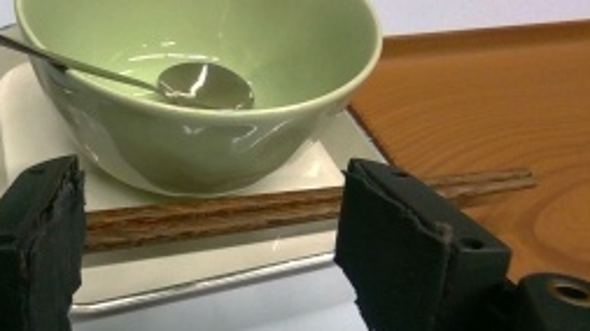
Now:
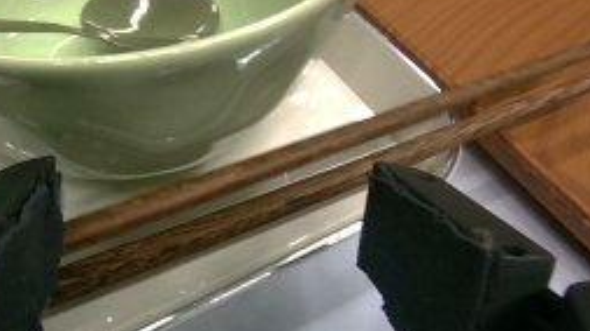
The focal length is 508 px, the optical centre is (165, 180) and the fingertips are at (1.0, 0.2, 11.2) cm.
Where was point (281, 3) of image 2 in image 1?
[298, 99]
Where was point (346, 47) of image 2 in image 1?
[339, 139]
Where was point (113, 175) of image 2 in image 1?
[162, 191]
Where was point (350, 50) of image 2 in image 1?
[343, 141]
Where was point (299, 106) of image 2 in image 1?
[299, 170]
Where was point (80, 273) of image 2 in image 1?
[125, 236]
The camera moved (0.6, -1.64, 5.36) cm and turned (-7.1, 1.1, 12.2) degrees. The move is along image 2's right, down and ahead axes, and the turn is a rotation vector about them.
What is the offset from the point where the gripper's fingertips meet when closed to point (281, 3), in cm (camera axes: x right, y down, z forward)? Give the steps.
Match in image 1: (298, 99)
Lens distortion: small, but the shift is too small to rely on once the turn is undone
Depth ≈ 14.9 cm
Right of the camera = (x - centre x) × depth / focal length = (281 - 165) × 14.9 / 508 = 3.4 cm
Down from the camera = (y - centre y) × depth / focal length = (3 - 180) × 14.9 / 508 = -5.2 cm
Offset = (right, down, depth) - fingertips = (3.4, -5.2, 14.9) - (1.0, 0.2, 11.2) = (2.4, -5.4, 3.7) cm
Between the fingers? no
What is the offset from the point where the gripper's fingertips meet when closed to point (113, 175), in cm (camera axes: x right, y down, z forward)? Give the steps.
Match in image 1: (162, 191)
Lens distortion: small
Without the rotation = (162, 191) rotated by (7.1, -1.1, -12.2) degrees = (148, 130)
Shift in y = 130 - 175 = -45 px
Pixels from centre = 130 - 180 = -50 px
Depth = (focal length × move down - pixels from centre × move ahead) / shift = (508 × (-1.64) - (-50) × 5.36) / (-45) = (-833.12 - (-268)) / (-45) = -565.12 / (-45) = 12.6 cm
Right of the camera = (x - centre x) × depth / focal length = (113 - 165) × 12.6 / 508 = -1.3 cm
Down from the camera = (y - centre y) × depth / focal length = (175 - 180) × 12.6 / 508 = -0.1 cm
Offset = (right, down, depth) - fingertips = (-1.3, -0.1, 12.6) - (1.0, 0.2, 11.2) = (-2.3, -0.3, 1.4) cm
Between the fingers? maybe
